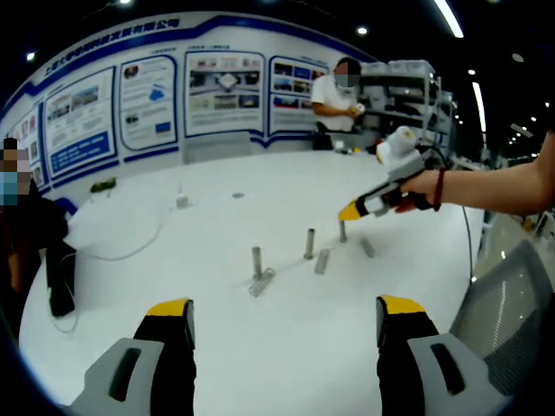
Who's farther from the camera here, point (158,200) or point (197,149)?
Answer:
point (197,149)
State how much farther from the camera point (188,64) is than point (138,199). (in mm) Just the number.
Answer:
927
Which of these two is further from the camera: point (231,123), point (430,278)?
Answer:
point (231,123)
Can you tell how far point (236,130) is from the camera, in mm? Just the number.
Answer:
2115
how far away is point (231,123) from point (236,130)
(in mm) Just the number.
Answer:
105
